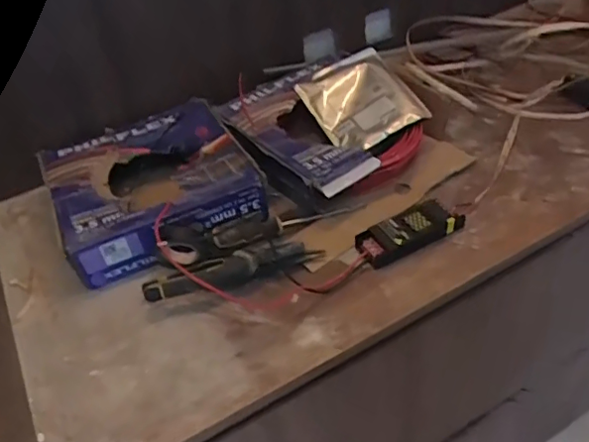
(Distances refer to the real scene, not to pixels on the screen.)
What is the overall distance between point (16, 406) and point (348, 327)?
14.53 inches

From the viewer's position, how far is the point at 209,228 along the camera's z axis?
0.750 meters

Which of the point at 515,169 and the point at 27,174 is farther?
the point at 27,174

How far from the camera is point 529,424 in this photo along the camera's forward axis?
3.718 feet

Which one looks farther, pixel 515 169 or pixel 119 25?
pixel 119 25

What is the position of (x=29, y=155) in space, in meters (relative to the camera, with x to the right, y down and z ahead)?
(-0.416, -0.103, 0.887)

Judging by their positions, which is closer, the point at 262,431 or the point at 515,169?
the point at 262,431

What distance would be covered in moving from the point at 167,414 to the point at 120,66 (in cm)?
57.7

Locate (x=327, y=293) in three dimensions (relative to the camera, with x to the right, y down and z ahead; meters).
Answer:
(0.040, 0.089, 0.677)

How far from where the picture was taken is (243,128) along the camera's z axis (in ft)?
2.764

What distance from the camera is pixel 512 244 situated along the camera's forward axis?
70.7 cm

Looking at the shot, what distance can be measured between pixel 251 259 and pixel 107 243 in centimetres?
18.1

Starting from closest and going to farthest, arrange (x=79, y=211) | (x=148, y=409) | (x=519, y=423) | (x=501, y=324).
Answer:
1. (x=148, y=409)
2. (x=79, y=211)
3. (x=501, y=324)
4. (x=519, y=423)

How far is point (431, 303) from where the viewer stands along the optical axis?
0.647m

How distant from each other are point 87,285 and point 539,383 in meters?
0.813

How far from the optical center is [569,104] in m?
0.897

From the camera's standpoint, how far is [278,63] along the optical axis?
3.392 feet

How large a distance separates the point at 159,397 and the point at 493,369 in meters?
0.581

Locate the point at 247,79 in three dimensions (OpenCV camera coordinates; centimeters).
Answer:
(-8.6, -25.9, 103.1)

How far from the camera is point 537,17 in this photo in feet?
3.578

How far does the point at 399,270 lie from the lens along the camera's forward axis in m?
0.679

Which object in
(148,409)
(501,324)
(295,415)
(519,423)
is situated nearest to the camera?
(148,409)

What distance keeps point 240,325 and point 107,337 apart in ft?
0.527
